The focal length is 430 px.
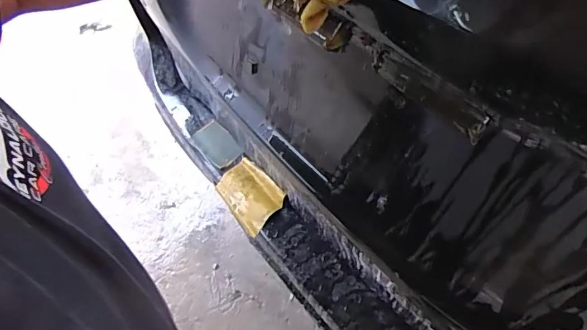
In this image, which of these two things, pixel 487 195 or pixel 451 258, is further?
pixel 451 258

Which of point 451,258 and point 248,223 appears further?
point 248,223

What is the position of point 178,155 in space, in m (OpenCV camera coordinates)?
(-0.457, -0.037, 1.698)

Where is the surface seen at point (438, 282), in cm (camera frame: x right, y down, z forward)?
(14.8, 12.0, 43.5)

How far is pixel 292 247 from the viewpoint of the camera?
74.2cm

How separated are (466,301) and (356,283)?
0.287 metres

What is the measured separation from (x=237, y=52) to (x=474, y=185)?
1.194 ft

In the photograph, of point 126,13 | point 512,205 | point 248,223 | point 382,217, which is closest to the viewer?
point 512,205

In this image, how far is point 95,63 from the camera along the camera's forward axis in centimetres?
206.2

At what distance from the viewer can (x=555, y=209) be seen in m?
0.313

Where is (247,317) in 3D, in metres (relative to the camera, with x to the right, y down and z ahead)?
(-0.145, 0.481, 1.341)

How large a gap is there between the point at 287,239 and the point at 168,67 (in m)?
0.518

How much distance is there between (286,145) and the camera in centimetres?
55.7

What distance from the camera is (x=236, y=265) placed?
1.435m

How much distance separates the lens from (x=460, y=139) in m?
0.354

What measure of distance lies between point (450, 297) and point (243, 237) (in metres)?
1.118

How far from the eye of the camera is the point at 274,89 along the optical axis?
556 millimetres

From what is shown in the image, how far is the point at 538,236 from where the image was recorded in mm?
334

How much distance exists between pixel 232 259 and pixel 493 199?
1.191 m

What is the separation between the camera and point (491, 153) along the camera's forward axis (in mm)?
337

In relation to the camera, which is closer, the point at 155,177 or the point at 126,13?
the point at 155,177

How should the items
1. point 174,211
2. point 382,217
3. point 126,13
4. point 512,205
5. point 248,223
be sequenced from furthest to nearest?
1. point 126,13
2. point 174,211
3. point 248,223
4. point 382,217
5. point 512,205

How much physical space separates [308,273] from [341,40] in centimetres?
45.8
